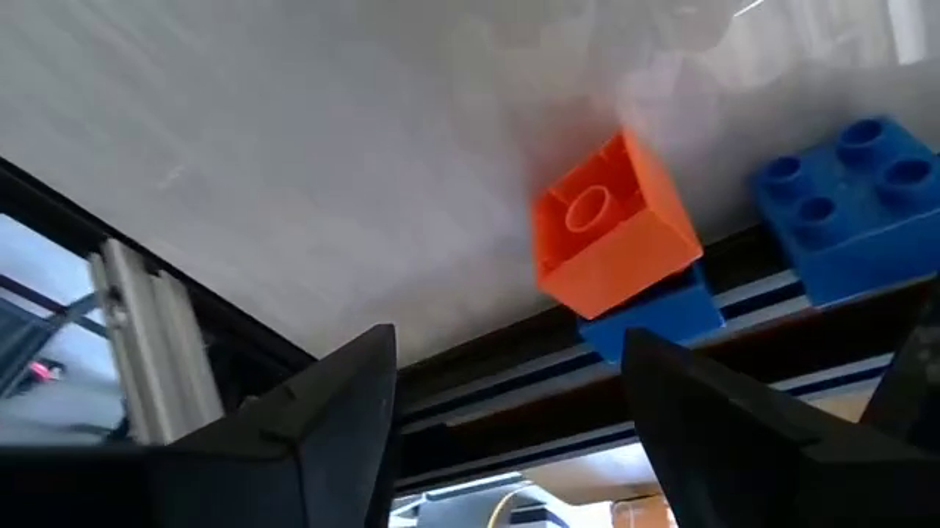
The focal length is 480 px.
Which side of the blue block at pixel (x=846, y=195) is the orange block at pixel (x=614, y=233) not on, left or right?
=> Right
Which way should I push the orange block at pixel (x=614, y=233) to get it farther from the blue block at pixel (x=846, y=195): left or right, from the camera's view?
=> Left
